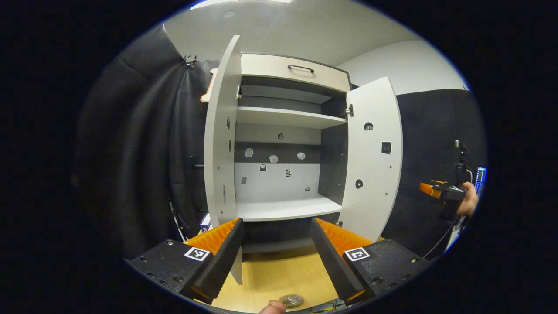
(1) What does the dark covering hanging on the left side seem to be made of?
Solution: It seems to be made of black fabric.
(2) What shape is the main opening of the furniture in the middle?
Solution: The opening is roughly rectangular.
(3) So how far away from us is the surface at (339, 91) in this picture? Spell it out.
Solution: five hundred twenty-one millimetres
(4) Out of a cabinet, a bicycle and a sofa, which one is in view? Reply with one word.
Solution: Cabinet
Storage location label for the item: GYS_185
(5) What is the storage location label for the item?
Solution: The storage location label is GYS_185.
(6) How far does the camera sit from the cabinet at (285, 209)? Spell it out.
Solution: five hundred fifty-seven millimetres
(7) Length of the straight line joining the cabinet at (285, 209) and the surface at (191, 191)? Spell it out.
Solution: six hundred one millimetres
